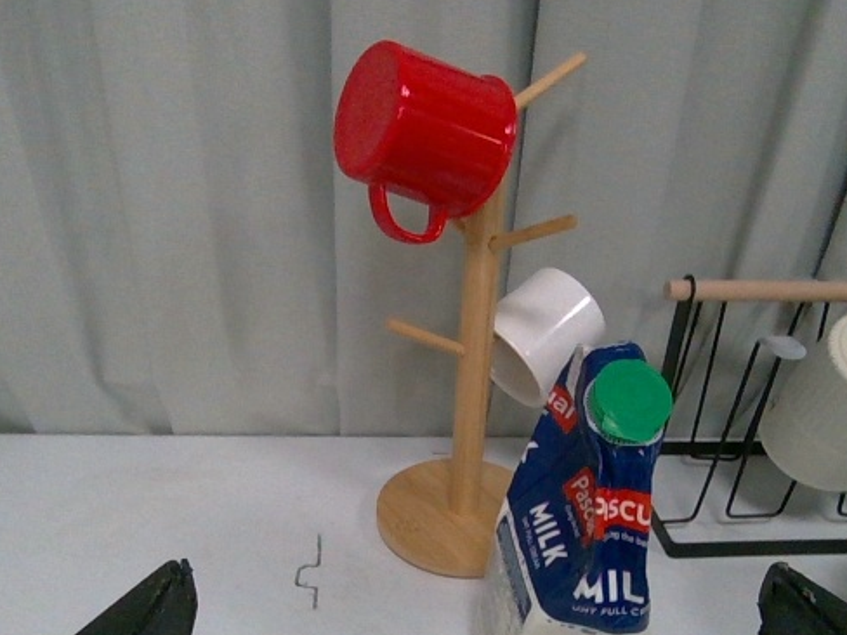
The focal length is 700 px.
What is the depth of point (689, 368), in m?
0.537
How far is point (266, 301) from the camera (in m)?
0.510
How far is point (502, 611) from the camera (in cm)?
32.8
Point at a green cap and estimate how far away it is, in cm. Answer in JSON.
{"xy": [630, 394], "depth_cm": 25.7}
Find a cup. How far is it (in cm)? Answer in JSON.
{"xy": [426, 129], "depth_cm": 31.7}
